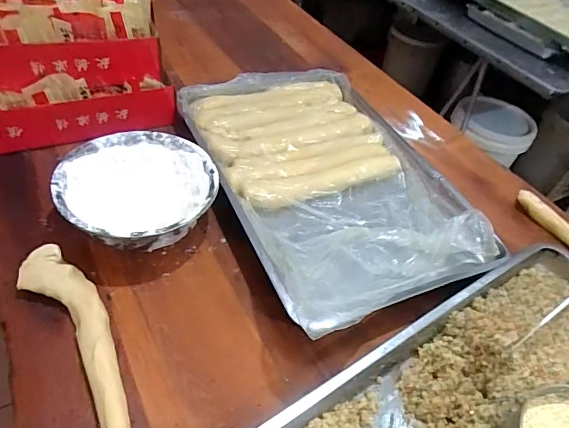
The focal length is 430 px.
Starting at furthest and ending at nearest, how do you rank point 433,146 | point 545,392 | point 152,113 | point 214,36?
point 214,36 → point 433,146 → point 152,113 → point 545,392

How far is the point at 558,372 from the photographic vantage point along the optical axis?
51.3cm

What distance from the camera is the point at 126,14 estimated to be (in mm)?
745

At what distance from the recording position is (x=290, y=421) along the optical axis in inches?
18.34

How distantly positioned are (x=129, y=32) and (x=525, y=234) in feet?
2.639

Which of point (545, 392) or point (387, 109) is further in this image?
point (387, 109)

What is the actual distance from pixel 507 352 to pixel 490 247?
8.07 inches

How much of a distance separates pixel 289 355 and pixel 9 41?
638mm

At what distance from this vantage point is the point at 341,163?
0.809m

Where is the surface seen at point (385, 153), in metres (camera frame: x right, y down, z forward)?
(0.199, -0.119, 0.840)

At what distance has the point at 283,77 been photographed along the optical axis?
97.4 cm

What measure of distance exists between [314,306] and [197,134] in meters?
0.425

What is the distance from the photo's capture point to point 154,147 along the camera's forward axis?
711mm

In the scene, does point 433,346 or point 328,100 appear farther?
point 328,100

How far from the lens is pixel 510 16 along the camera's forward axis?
146.9 cm

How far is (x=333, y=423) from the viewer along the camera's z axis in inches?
18.89

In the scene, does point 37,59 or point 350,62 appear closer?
point 37,59

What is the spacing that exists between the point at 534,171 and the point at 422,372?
1498mm

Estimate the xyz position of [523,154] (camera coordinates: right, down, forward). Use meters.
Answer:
(0.953, -0.238, 1.693)

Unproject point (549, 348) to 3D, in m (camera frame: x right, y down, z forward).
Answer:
(0.327, 0.165, 0.523)

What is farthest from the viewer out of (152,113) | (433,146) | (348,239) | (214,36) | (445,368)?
(214,36)

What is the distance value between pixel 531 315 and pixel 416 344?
0.153m

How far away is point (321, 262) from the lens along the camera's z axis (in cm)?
59.8
